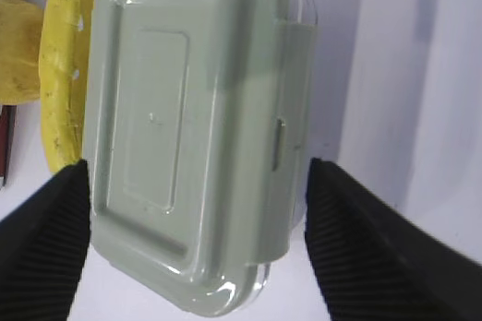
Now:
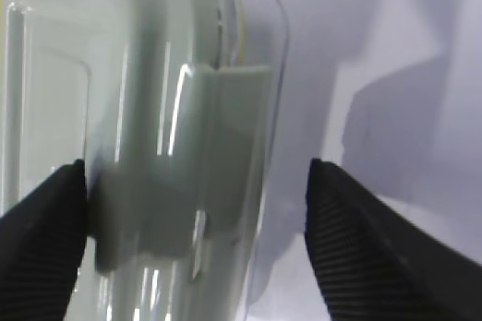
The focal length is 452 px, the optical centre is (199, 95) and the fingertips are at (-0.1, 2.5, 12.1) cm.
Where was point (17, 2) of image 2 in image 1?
out of view
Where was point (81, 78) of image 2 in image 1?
[180, 45]
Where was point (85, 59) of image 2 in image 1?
[184, 31]
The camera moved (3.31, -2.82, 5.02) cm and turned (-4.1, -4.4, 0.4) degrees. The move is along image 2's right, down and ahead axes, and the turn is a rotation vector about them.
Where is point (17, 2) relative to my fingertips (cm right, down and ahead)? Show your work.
Same point in image 1: out of view, so can't triangulate
Depth ≈ 13.4 cm
Right of the camera = (x - centre x) · depth / focal length = (17 - 199) · 13.4 / 452 = -5.4 cm
Down from the camera = (y - centre y) · depth / focal length = (2 - 95) · 13.4 / 452 = -2.8 cm
Offset = (right, down, depth) - fingertips = (-5.4, -2.8, 13.4) - (-0.1, 2.5, 12.1) = (-5.3, -5.3, 1.3) cm
Would the fingertips close on that exact spot? no
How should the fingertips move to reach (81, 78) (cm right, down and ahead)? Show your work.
Same point in image 1: (180, 45)
Lens distortion: small
Without the rotation = (180, 45) rotated by (4.1, 4.4, -0.4) degrees = (214, 12)
Parallax in x = 214 - 81 = 133 px
Pixels from centre = 214 - 199 = 15 px
Depth = (focal length · move right - pixels from centre · move ahead) / parallax = (452 · 3.31 - 15 · 5.02) / 133 = (1496.12 - 75.3) / 133 = 1420.82 / 133 = 10.7 cm
Right of the camera = (x - centre x) · depth / focal length = (81 - 199) · 10.7 / 452 = -2.8 cm
Down from the camera = (y - centre y) · depth / focal length = (78 - 95) · 10.7 / 452 = -0.4 cm
Offset = (right, down, depth) - fingertips = (-2.8, -0.4, 10.7) - (-0.1, 2.5, 12.1) = (-2.7, -2.9, -1.4) cm
Would the fingertips close on that exact spot? no
